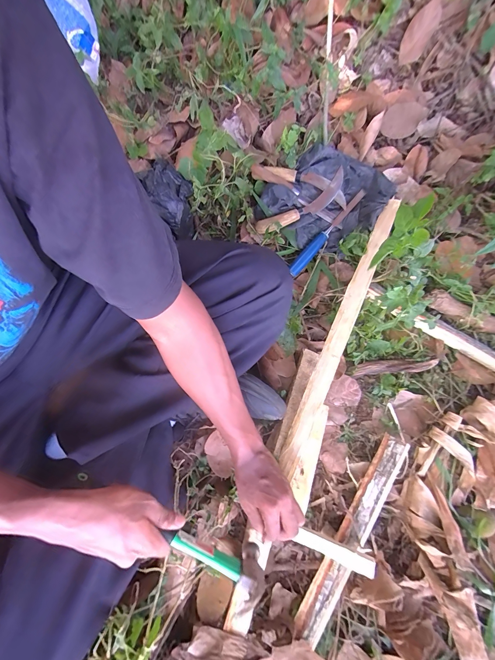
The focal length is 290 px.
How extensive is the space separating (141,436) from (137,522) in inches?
5.20

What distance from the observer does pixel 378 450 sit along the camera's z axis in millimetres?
511

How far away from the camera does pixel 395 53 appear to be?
0.58 meters

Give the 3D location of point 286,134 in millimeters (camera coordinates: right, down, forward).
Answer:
(69, -346, 507)

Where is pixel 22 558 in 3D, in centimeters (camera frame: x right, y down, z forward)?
(-24.2, 24.6, 30.8)

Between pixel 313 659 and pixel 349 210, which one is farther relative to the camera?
pixel 349 210

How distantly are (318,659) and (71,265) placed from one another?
0.61 m

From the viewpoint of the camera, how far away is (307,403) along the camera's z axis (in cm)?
48.4

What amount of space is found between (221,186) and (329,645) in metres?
0.75

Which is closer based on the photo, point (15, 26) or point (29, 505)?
point (15, 26)

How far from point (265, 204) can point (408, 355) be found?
1.356 ft

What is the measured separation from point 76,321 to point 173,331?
0.570ft

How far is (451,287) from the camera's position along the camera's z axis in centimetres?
53.3

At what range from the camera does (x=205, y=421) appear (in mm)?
482

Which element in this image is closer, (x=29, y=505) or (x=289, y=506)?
(x=29, y=505)

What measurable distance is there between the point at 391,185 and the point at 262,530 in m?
0.67

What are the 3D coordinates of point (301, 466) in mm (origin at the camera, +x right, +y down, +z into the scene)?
(93, 237, 496)

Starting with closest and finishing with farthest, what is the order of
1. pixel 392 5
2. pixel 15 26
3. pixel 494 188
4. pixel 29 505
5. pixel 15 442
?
pixel 15 26 → pixel 29 505 → pixel 15 442 → pixel 392 5 → pixel 494 188

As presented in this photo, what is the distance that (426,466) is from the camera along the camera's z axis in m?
0.50

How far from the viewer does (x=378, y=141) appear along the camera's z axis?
630 millimetres

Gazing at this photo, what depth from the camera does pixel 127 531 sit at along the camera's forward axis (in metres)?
0.30

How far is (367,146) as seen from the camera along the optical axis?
0.61 meters

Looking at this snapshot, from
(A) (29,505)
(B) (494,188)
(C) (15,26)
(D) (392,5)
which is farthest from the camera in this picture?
(B) (494,188)
